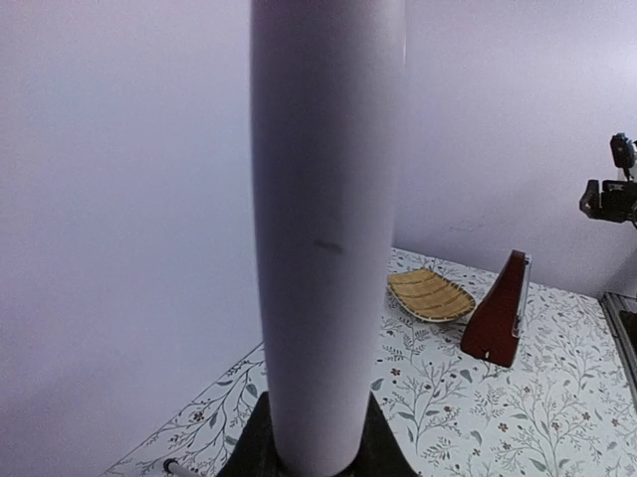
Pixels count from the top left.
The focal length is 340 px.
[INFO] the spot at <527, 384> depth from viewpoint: 47.0 cm.
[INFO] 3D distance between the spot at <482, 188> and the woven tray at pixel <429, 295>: 36.7 cm.
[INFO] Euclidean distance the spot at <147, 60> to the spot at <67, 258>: 20.5 cm.
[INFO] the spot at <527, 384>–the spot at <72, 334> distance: 65.8 cm.
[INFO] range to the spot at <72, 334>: 26.2 cm.
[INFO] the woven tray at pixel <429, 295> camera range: 72.8 cm.
